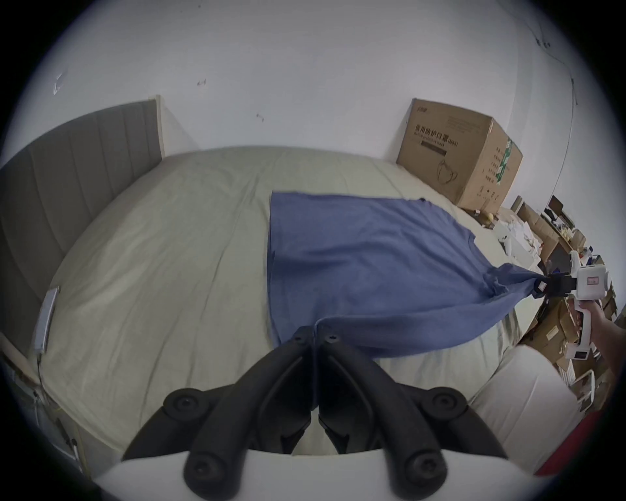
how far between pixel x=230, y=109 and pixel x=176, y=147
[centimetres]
38.1 centimetres
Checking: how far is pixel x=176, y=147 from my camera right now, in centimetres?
76.2 centimetres
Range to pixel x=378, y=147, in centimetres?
104.2 centimetres
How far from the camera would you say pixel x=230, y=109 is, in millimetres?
726 millimetres
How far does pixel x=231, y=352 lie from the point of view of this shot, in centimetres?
19.6 centimetres
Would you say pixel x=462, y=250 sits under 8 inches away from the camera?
nope
